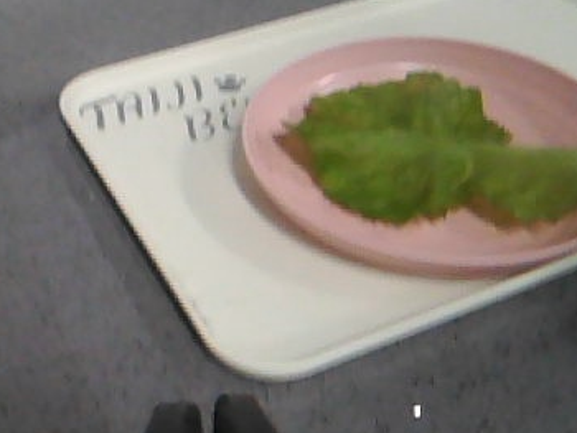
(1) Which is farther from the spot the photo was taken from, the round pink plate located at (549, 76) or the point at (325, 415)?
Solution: round pink plate located at (549, 76)
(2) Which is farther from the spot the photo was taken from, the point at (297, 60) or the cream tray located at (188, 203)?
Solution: point at (297, 60)
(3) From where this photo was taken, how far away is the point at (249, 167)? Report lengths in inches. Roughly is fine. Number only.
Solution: 17
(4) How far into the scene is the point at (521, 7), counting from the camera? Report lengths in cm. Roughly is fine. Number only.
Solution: 60
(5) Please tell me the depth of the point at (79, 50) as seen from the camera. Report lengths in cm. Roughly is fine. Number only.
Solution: 54
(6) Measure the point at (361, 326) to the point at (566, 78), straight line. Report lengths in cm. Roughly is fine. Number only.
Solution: 21
